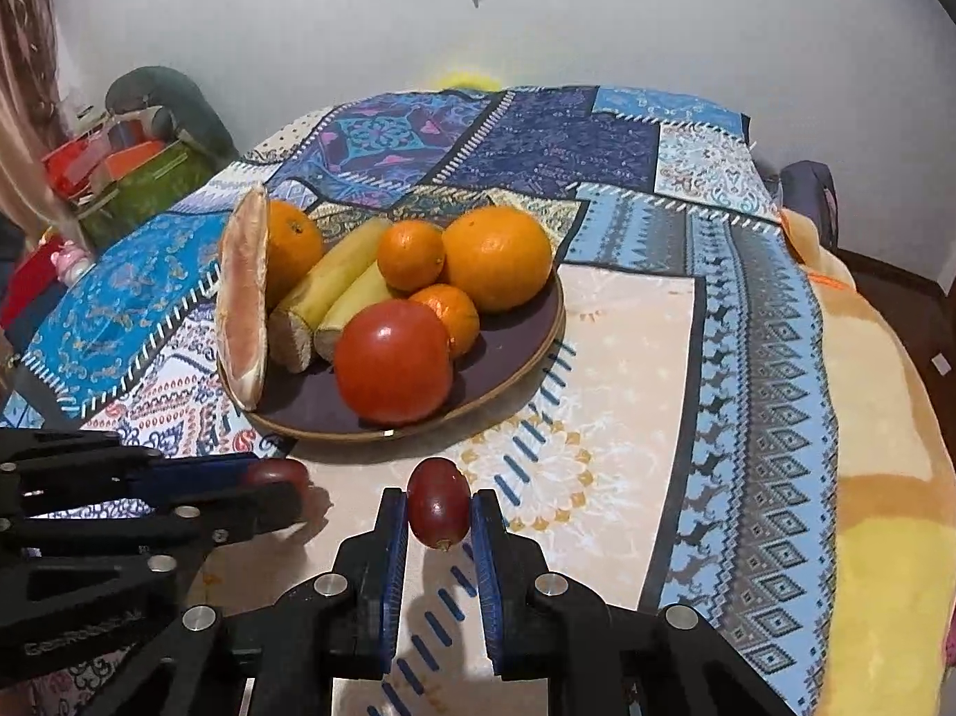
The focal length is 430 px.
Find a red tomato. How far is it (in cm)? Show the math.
Pixel: (394, 374)
Edge pixels: (385, 302), (400, 425)
Size in pixels = √((400 - 385)² + (425 - 302)²) = 124 px
Actual size ≈ 4.7 cm
Depth = focal length × actual size / size in pixels = 430 × 4.7 / 124 = 16.3 cm
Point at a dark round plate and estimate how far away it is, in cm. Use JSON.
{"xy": [302, 405], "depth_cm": 19.7}
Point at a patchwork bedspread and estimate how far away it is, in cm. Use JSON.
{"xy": [725, 439], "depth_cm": 15.6}
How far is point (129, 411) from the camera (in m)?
0.231
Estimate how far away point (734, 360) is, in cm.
17.7
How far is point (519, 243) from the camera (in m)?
0.195
